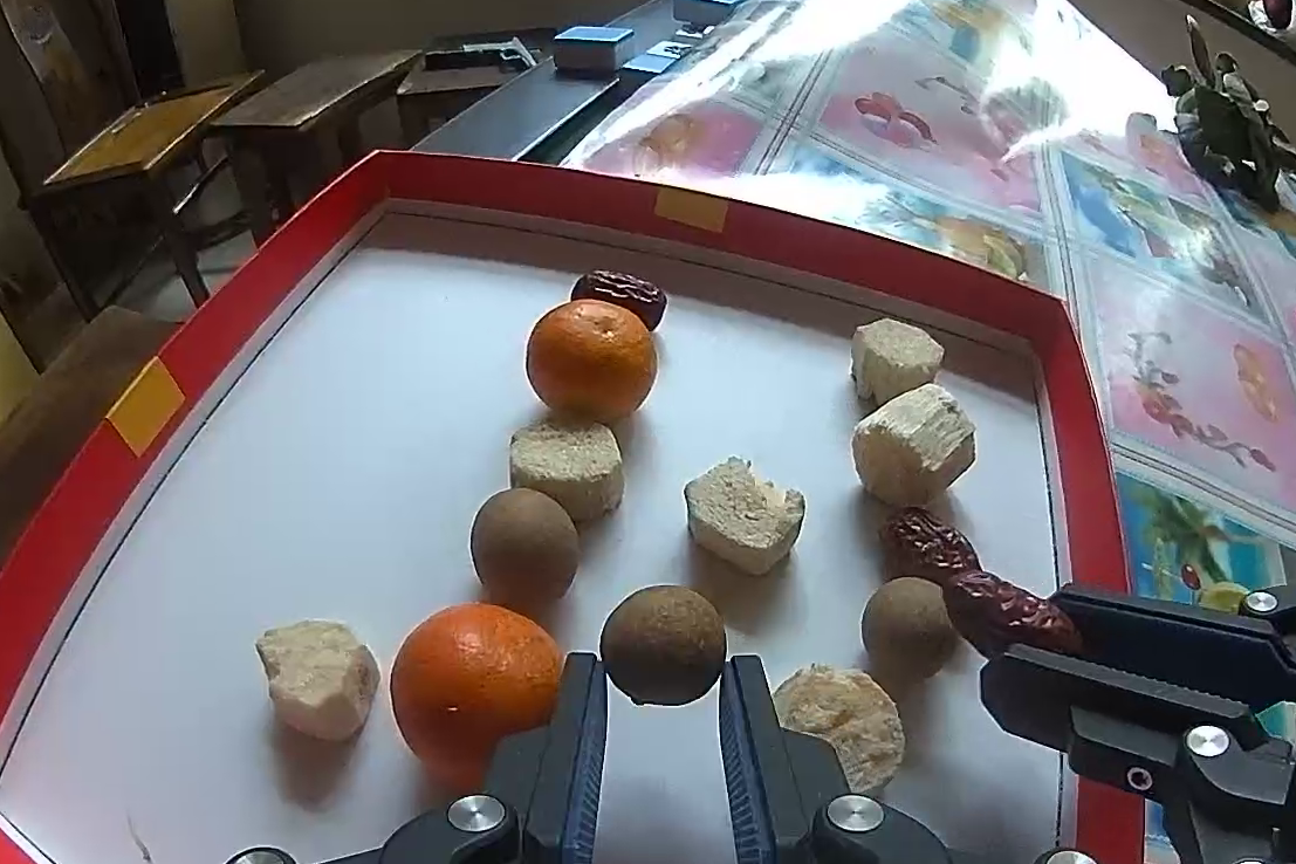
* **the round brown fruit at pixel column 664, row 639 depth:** 117 millimetres
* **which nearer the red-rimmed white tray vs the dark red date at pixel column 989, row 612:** the dark red date
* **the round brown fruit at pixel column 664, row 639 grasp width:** 21 millimetres
